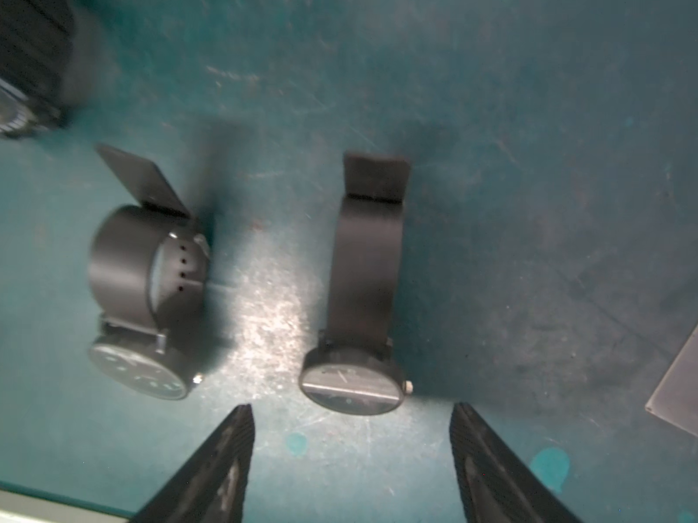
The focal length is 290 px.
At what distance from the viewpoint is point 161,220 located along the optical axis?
10.4 cm

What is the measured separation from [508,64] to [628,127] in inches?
2.05

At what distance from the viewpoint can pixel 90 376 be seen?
147 millimetres

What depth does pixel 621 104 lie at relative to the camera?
112 millimetres

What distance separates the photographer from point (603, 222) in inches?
4.66

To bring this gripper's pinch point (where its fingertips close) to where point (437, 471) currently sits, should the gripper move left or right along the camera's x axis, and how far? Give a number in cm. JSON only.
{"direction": "right", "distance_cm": 4.1}

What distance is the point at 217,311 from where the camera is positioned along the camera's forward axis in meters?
0.14

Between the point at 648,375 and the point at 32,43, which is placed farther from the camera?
the point at 648,375

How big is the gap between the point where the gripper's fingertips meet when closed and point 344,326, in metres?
0.03

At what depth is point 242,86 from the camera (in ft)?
0.40

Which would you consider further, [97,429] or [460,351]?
[97,429]

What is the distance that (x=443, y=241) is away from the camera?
0.12 m

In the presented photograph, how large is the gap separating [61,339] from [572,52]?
0.843 ft

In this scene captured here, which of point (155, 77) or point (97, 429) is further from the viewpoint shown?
point (97, 429)

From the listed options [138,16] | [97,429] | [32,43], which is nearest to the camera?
[32,43]

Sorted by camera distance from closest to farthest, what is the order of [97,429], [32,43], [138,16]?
[32,43] → [138,16] → [97,429]

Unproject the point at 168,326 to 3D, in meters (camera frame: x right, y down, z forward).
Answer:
(-0.069, 0.023, 0.113)

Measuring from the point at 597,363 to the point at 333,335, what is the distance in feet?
0.38

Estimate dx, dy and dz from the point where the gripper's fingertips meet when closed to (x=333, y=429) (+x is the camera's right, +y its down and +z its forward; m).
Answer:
(-0.008, 0.025, 0.044)

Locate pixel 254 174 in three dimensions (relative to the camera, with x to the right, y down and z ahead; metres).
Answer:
(-0.041, -0.036, 0.128)

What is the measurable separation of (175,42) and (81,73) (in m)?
0.05

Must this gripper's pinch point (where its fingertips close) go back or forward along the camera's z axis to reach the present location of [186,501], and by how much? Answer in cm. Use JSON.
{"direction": "back", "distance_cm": 3.6}

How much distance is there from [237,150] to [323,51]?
5.2 cm

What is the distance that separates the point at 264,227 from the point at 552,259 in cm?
12.3

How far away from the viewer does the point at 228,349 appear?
0.14 meters

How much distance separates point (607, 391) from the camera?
12.7 centimetres

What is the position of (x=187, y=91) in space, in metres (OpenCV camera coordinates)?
(-0.070, -0.069, 0.125)
